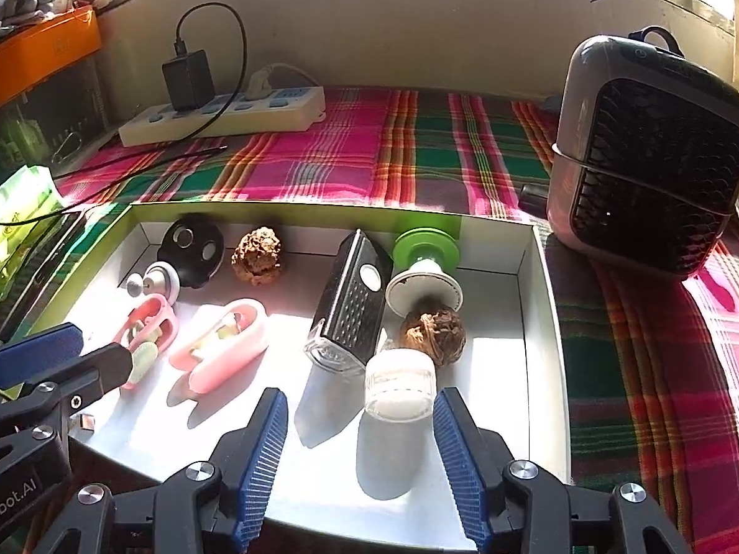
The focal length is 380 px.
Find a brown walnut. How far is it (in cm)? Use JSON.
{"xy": [435, 335], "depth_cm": 14.7}
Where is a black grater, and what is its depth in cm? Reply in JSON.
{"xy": [351, 307], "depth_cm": 15.7}
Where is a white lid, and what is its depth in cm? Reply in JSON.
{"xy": [401, 385], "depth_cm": 13.5}
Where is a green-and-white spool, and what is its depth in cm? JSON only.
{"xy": [426, 273], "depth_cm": 15.6}
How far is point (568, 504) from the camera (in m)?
0.063
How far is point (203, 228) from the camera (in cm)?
20.1
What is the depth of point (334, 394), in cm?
15.8
